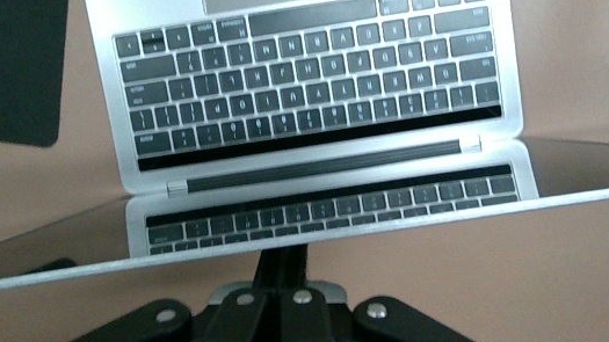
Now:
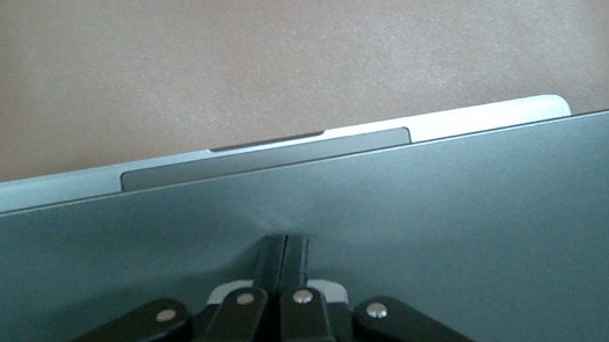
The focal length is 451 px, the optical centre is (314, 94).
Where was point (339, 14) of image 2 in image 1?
out of view
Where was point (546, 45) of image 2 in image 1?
out of view
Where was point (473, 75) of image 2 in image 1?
out of view
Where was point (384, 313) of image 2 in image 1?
on the gripper
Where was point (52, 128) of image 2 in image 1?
out of view
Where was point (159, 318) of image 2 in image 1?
on the gripper
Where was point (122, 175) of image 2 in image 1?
out of view
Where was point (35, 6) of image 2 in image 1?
out of view
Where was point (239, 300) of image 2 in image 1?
on the gripper
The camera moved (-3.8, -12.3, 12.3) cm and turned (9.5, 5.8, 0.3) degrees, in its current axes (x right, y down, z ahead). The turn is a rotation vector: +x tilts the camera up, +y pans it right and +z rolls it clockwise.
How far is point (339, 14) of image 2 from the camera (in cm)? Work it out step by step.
Same point in image 1: out of view, so can't triangulate
Depth by eye ≈ 22.5 cm
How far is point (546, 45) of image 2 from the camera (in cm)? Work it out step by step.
Same point in image 1: out of view, so can't triangulate
Depth by eye ≈ 23.4 cm
